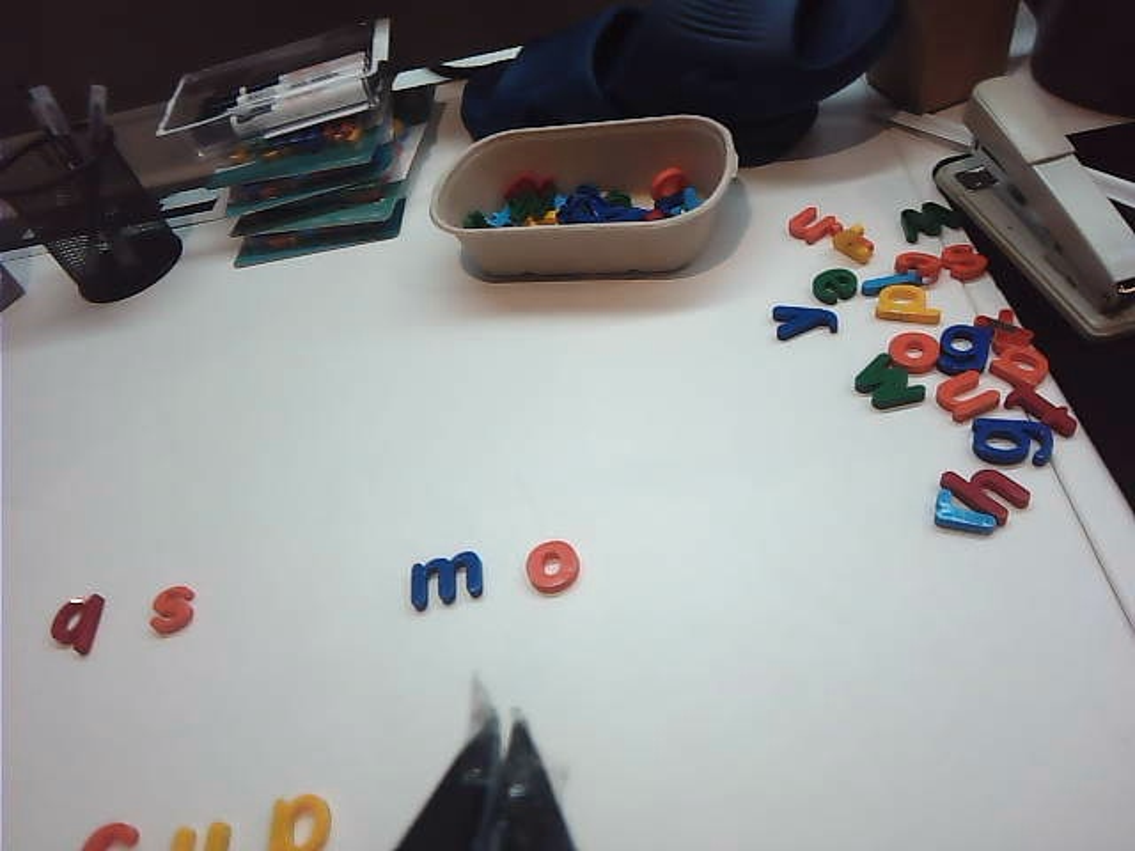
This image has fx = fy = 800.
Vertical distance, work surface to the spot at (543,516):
0mm
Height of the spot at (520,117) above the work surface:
35mm
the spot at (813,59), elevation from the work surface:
67mm
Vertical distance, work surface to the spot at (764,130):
24mm
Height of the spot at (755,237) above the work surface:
0mm
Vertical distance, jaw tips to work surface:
222mm
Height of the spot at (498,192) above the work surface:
18mm
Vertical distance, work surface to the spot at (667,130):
44mm
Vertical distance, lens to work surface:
314mm
